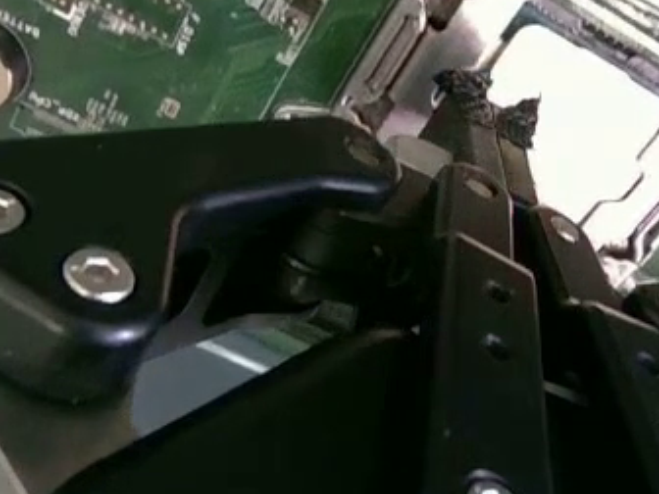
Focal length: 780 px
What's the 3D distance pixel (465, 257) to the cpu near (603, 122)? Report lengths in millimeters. Estimated: 80 mm.
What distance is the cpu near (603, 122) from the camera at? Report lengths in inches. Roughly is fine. Approximately 6 in.
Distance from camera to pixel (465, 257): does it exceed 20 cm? Nope.
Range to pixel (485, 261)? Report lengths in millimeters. About 97 mm.
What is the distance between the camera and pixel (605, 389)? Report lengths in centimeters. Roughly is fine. I'd say 9 cm.
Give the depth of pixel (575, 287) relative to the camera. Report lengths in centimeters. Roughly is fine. Approximately 11 cm.
